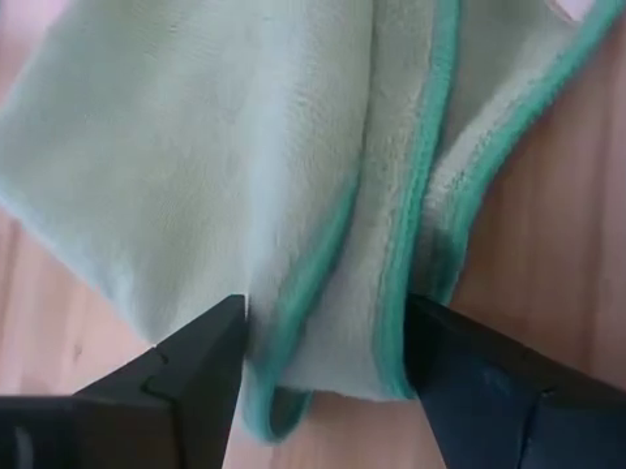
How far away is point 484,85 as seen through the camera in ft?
0.33

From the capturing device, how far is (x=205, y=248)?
0.14 meters

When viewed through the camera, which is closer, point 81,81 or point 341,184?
point 341,184

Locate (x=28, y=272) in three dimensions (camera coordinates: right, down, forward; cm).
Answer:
(-17.7, 2.4, 24.8)

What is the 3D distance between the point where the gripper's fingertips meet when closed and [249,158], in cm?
5.4

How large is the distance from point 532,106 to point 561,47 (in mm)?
15

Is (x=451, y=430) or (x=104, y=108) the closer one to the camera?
(x=451, y=430)

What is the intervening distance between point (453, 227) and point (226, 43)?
3.92 inches

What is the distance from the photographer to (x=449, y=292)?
10.1cm

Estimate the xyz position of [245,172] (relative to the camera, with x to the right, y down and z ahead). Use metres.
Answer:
(-0.021, -0.019, 0.132)

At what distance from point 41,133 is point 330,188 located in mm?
131

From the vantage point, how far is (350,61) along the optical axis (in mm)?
105

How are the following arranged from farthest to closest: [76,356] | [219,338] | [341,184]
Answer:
[76,356]
[341,184]
[219,338]

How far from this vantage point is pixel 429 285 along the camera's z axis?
0.10m

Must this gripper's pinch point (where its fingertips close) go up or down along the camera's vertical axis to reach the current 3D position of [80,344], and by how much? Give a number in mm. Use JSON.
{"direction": "down", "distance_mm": 36}

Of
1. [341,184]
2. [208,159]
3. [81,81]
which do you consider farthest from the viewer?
[81,81]

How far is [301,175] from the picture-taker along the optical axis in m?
0.10

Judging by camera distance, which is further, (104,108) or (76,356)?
(76,356)

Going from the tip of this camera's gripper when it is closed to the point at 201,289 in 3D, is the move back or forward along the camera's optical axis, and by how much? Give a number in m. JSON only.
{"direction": "forward", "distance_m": 0.024}

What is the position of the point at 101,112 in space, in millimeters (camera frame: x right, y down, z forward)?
(-82, -47, 158)

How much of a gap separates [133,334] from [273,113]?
120 mm

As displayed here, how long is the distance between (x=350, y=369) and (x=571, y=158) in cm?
6.8

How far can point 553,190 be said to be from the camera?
9.6 centimetres

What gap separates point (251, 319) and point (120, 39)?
0.416ft

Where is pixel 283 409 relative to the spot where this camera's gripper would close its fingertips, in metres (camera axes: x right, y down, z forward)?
(-0.012, 0.028, 0.004)

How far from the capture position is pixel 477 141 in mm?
97

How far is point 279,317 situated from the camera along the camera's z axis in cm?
9.8
